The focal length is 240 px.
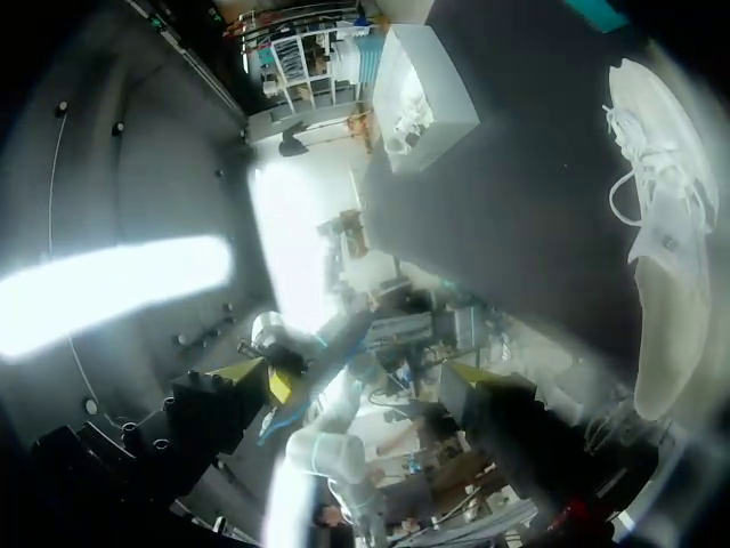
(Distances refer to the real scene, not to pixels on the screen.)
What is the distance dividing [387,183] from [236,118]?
14.906 feet

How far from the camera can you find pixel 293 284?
14.719ft

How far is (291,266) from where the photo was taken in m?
4.46

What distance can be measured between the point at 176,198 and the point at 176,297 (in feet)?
4.46

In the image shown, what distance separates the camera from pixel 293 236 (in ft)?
14.48

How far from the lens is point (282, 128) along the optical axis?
416.6cm

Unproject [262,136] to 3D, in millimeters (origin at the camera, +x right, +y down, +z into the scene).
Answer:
(-1980, -2953, 4165)

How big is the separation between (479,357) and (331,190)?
376.9 cm

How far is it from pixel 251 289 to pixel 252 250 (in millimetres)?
757

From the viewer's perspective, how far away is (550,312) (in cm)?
29.8

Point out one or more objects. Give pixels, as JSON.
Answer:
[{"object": "shoe", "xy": [662, 275]}]

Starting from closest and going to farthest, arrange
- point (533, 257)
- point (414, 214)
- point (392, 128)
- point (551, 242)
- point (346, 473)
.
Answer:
point (551, 242) < point (533, 257) < point (346, 473) < point (392, 128) < point (414, 214)

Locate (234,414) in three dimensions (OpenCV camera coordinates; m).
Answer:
(-0.046, 0.052, 0.071)

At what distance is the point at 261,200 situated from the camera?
431.5cm

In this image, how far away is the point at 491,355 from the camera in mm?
1872

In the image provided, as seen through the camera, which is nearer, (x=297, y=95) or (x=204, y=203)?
(x=204, y=203)

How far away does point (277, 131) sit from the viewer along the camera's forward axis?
13.691 ft

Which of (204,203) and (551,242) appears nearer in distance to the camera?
(551,242)
